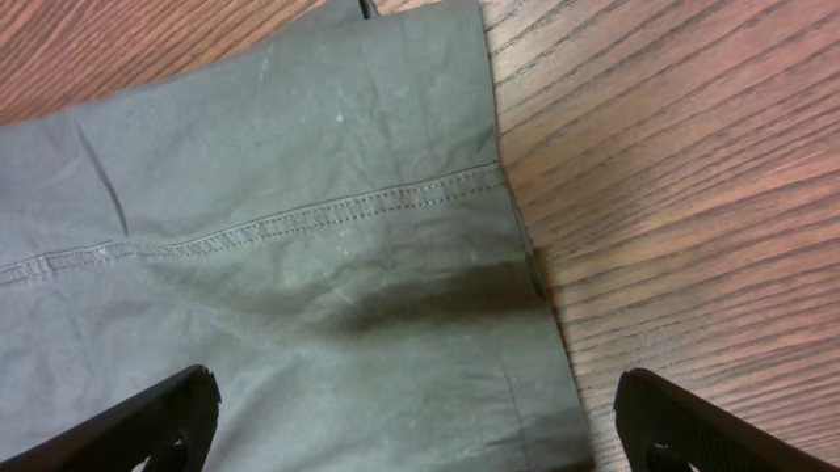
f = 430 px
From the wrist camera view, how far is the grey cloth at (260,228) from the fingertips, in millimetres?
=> 145 millimetres
